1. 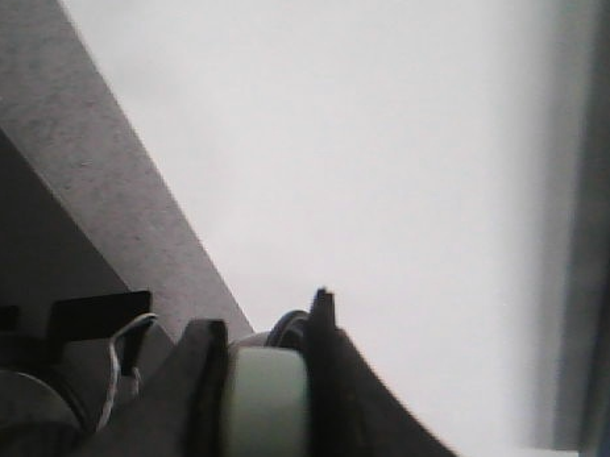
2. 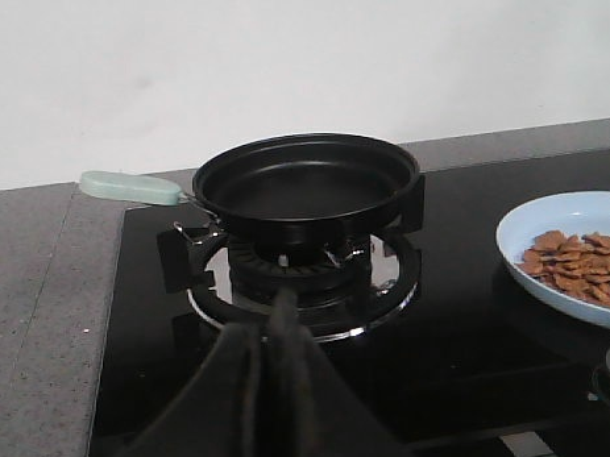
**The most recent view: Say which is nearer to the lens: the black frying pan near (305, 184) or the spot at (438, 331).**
the spot at (438, 331)

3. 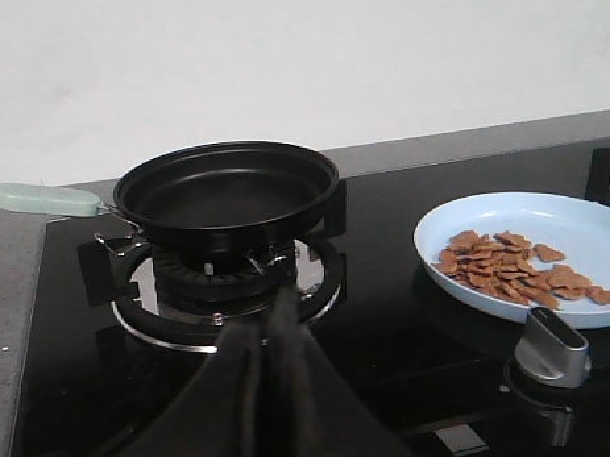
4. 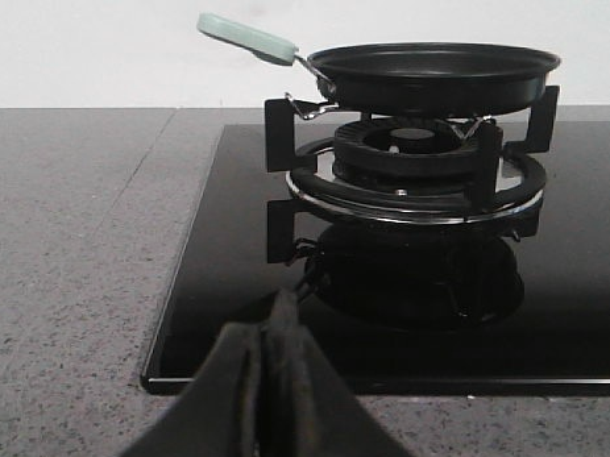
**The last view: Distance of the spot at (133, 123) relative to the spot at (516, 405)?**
approximately 51.0 centimeters

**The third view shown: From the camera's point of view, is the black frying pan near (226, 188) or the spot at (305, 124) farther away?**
the spot at (305, 124)

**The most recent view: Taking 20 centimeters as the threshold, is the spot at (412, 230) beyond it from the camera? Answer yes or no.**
yes

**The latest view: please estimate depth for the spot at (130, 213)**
approximately 42.3 centimeters

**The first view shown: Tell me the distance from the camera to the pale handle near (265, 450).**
approximately 9.6 centimeters

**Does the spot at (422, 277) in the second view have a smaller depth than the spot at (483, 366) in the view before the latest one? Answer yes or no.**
no

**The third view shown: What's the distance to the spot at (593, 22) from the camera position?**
approximately 81.3 centimeters

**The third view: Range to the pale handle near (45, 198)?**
approximately 39.7 centimeters

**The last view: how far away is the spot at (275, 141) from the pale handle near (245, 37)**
approximately 7.7 centimeters

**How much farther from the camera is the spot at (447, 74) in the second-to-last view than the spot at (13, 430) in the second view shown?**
40.9 centimeters

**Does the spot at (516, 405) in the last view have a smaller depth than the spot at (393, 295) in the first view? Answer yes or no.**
yes

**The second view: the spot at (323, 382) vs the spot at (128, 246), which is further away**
the spot at (128, 246)

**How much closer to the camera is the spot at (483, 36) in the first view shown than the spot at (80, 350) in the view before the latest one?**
8.4 centimeters

